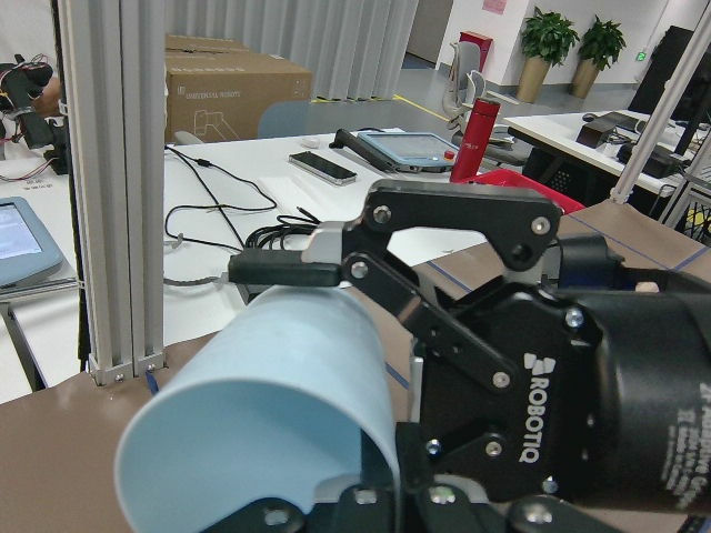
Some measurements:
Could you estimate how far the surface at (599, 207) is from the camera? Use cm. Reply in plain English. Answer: Along the camera's viewing axis, the surface at (599, 207) is 120.4 centimetres out.
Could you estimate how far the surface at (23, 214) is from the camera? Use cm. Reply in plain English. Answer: Along the camera's viewing axis, the surface at (23, 214) is 79.1 centimetres out.
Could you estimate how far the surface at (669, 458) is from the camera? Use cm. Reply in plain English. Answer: Along the camera's viewing axis, the surface at (669, 458) is 14.8 centimetres out.
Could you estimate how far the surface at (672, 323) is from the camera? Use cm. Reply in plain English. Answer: Along the camera's viewing axis, the surface at (672, 323) is 16.0 centimetres out.
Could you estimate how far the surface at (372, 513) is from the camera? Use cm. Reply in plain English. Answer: Along the camera's viewing axis, the surface at (372, 513) is 10.7 centimetres out.
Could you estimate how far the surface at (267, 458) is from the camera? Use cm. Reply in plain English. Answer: Along the camera's viewing axis, the surface at (267, 458) is 18.3 centimetres out.
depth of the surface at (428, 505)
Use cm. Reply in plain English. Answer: The z-distance from the camera to the surface at (428, 505) is 11.1 centimetres.
